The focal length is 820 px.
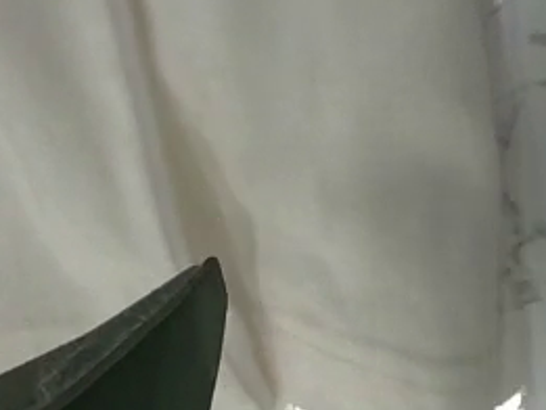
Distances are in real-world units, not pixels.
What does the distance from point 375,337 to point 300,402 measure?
35mm

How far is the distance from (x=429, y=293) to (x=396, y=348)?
18 millimetres

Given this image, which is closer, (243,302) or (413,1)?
(413,1)

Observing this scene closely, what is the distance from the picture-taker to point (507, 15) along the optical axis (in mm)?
136

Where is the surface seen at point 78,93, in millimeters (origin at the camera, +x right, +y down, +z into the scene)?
(-45, -26, 202)

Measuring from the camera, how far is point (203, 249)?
0.666ft

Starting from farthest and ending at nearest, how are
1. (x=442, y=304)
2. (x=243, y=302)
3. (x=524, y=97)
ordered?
(x=243, y=302) > (x=442, y=304) > (x=524, y=97)

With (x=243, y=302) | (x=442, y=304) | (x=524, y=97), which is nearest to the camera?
(x=524, y=97)

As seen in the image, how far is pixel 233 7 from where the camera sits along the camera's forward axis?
6.57 inches

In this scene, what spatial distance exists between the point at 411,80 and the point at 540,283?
0.155ft

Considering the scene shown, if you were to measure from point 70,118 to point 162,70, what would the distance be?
0.034 metres

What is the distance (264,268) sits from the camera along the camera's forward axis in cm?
19.5

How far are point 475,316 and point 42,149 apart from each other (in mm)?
117

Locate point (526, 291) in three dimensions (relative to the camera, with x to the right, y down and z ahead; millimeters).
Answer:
(50, 17, 158)

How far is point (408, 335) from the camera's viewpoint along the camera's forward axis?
0.590 ft

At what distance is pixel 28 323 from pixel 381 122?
0.143 metres

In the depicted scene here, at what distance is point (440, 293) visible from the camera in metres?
0.170

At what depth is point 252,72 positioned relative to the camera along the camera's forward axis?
0.562 ft

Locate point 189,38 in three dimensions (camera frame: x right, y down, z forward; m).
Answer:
(-0.017, -0.035, 0.177)

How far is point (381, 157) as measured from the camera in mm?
163

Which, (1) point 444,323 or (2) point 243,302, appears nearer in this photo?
(1) point 444,323

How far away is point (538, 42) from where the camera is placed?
0.134 meters
